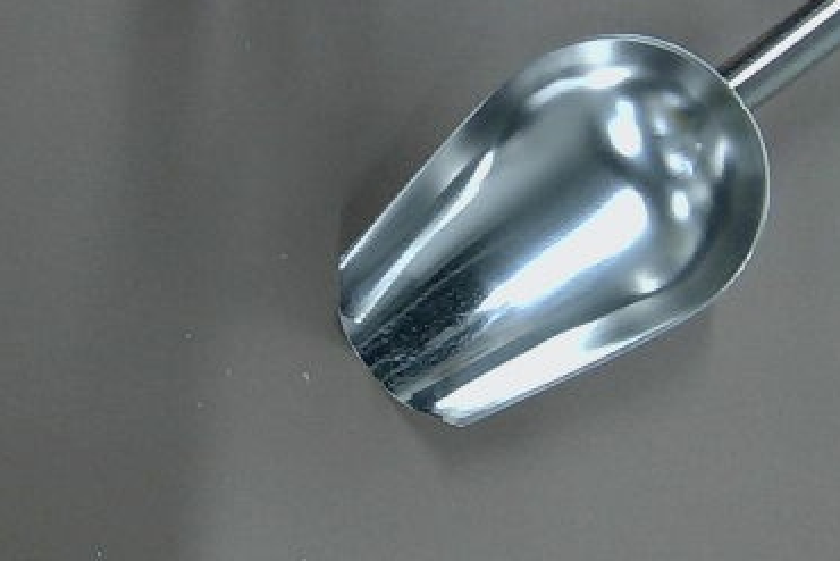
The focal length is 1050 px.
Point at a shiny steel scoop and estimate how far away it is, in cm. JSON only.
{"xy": [593, 205], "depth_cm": 35.2}
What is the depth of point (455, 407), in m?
0.35
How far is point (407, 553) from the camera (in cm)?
36.1
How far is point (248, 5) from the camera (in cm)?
38.1
